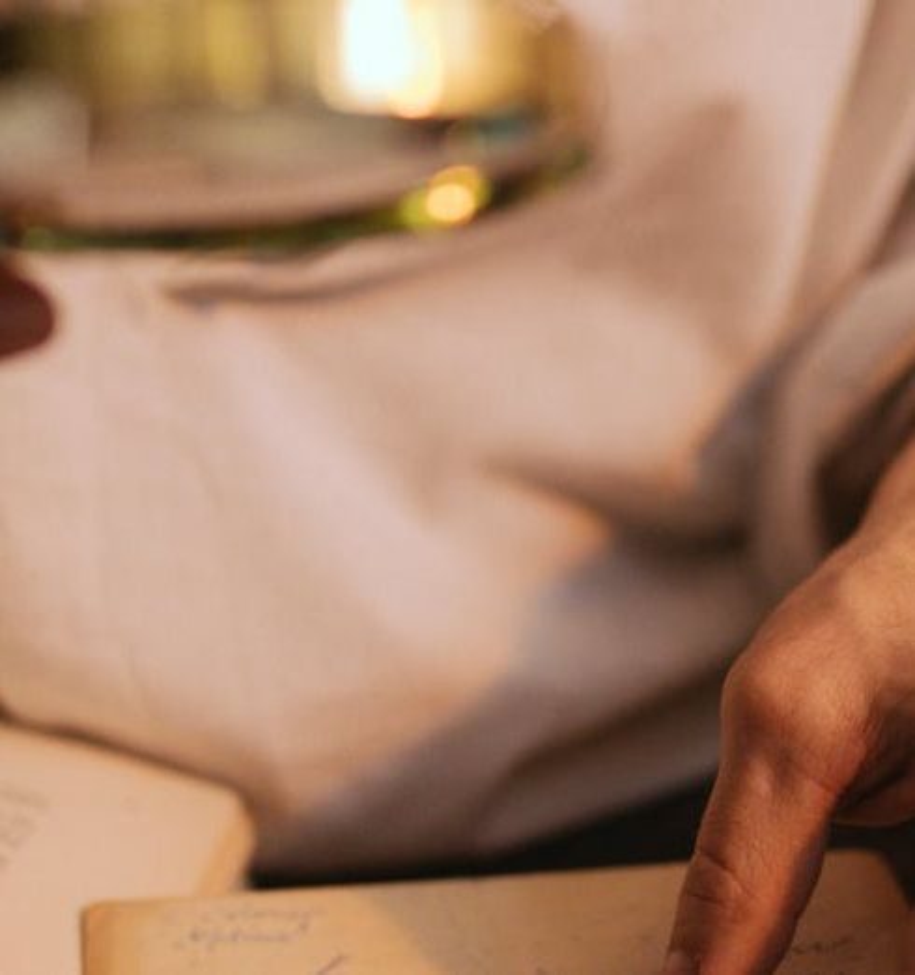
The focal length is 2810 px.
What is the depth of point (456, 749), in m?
0.60
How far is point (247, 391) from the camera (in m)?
0.61
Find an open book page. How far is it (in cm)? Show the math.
Position in the image: (477, 927)
Edge pixels: (90, 938), (902, 916)
Apparent size = sqrt((902 - 90)^2 + (938 - 916)^2) = 812 px
Physical size ≈ 14.5 cm
Depth = focal length * physical size / apparent size = 2810 * 14.5 / 812 = 50.2 cm
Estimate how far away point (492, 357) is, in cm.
61.9
